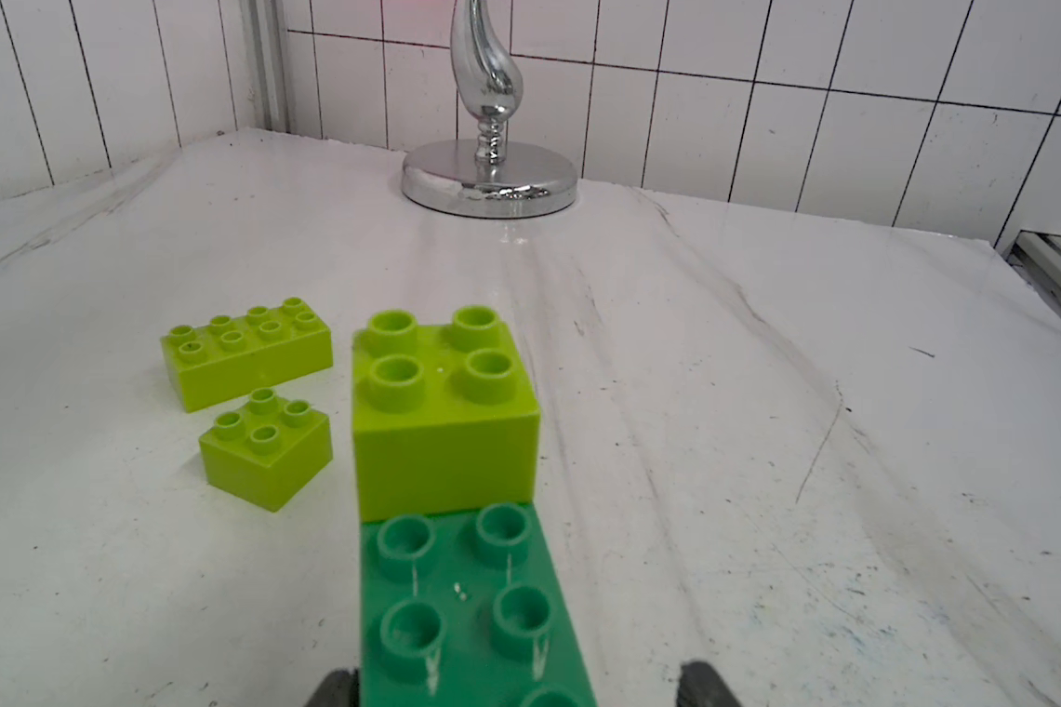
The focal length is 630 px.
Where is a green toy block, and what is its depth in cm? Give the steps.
Position in the image: (442, 384)
Endpoints: (352, 418), (537, 403)
Span in the image = sqrt((537 - 352)**2 + (418 - 403)**2) = 186 px
True span ~ 2.8 cm
Distance from the camera = focal length * true span / span in the image = 630 * 2.8 / 186 = 9.5 cm
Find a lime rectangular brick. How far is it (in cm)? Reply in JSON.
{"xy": [231, 357], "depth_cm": 25.0}
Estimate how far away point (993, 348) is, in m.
0.338
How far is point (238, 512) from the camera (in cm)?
20.1
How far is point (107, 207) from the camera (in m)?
0.405
